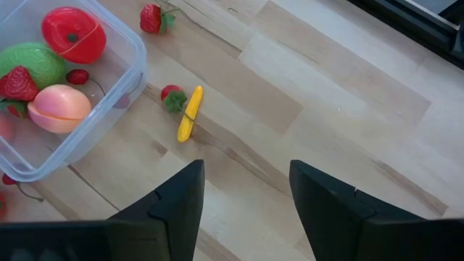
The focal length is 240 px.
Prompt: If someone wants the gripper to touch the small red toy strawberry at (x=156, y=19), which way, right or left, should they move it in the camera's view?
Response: left

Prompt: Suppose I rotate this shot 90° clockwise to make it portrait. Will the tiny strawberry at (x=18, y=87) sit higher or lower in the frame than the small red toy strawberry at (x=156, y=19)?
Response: higher

